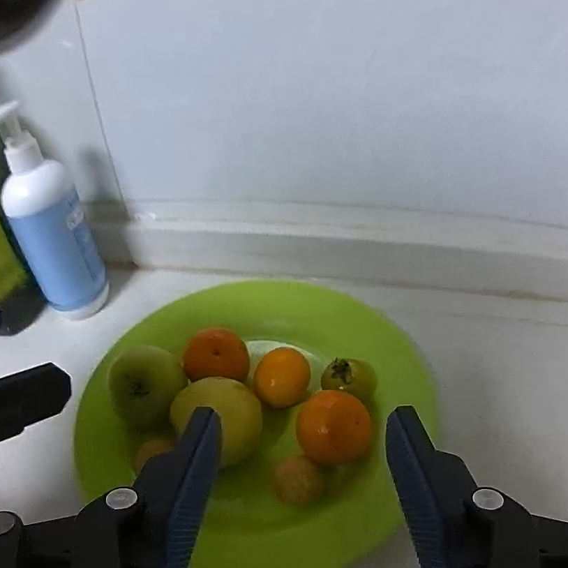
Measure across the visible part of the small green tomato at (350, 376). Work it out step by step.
Physical size ~ 3.2 cm
Edges: (325, 369), (376, 385)
Size in the image = sqrt((376 - 325)**2 + (385 - 369)**2) = 53 px
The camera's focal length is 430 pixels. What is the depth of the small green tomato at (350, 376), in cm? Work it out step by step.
Distance = focal length * physical size / size in the image = 430 * 3.2 / 53 = 26.0 cm
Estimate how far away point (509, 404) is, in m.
0.251
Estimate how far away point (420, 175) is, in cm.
29.2
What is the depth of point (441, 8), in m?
0.209
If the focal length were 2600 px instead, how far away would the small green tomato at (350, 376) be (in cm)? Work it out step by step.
Distance = focal length * physical size / size in the image = 2600 * 3.2 / 53 = 157.0 cm
